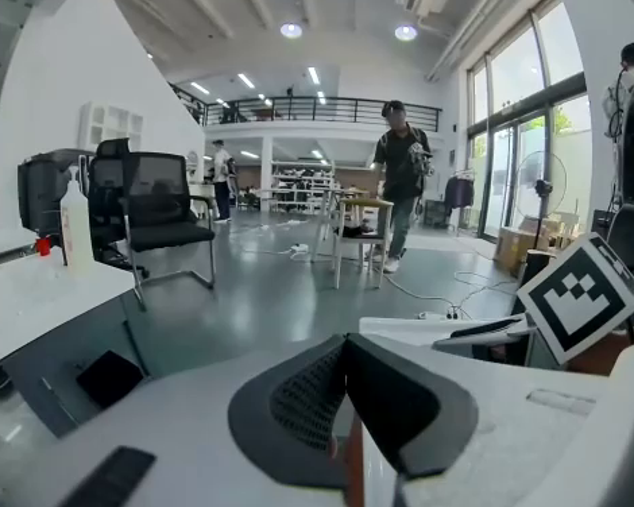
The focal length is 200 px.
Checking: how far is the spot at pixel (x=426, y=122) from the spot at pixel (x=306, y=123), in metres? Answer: roughly 3.331 metres
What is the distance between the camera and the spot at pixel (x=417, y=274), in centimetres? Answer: roughly 185.3 centimetres
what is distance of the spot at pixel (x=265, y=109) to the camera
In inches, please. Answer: roughly 204.6 inches
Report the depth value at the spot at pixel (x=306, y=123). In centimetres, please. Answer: roughly 489.6 centimetres
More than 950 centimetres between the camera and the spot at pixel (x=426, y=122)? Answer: nope
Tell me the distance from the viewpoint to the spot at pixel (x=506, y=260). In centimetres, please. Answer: roughly 194.6 centimetres
